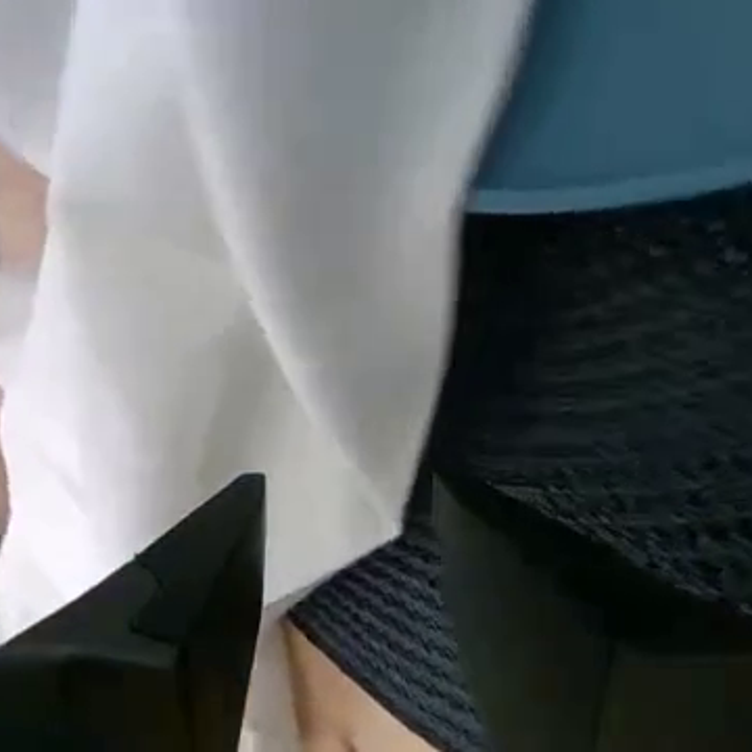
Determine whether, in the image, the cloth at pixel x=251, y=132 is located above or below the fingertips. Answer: above
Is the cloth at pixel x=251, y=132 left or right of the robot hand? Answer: left
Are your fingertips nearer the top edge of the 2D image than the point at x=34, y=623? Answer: yes
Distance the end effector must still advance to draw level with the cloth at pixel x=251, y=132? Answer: 19 millimeters
